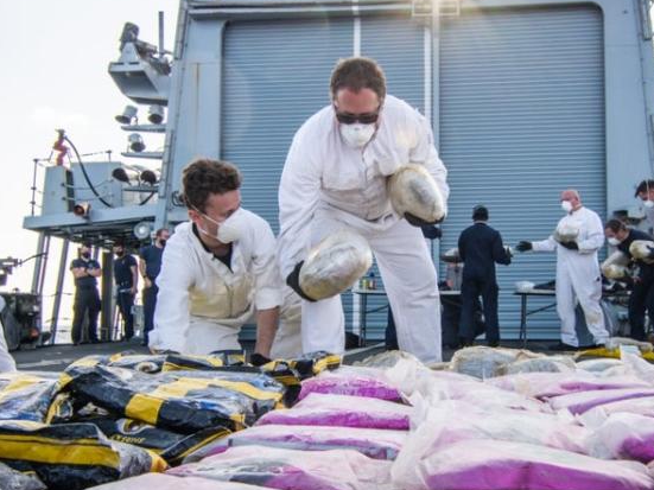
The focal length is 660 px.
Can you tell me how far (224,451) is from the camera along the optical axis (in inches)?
51.3

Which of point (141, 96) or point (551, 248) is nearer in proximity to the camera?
point (551, 248)

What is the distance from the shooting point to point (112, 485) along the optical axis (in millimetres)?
929

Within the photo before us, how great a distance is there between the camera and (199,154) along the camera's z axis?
31.9 feet

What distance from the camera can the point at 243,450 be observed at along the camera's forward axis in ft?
4.05

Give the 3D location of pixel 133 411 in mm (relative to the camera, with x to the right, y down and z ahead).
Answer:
(-451, 390, 1562)

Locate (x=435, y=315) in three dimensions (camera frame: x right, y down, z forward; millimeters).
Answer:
(609, 394, 3658)

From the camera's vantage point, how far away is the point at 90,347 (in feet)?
32.2

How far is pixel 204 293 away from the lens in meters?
3.67

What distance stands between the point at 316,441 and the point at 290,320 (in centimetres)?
253

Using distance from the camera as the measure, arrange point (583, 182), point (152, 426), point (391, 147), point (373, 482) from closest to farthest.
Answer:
point (373, 482) < point (152, 426) < point (391, 147) < point (583, 182)

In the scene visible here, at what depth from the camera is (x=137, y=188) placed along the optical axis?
12174 millimetres

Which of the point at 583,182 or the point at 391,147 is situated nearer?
the point at 391,147

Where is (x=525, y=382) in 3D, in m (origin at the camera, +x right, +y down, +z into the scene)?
(0.68, 0.47, 2.18)

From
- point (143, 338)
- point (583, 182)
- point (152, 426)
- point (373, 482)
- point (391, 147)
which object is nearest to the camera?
point (373, 482)

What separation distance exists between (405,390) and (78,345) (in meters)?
9.29

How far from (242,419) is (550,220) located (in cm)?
826

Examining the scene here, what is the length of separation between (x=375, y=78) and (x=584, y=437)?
2.41 meters

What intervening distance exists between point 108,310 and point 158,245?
5508 millimetres

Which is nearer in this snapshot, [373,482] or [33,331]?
[373,482]

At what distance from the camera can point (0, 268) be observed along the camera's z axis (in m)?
10.3

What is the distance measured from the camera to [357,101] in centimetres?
333

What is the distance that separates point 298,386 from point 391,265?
4.93 ft
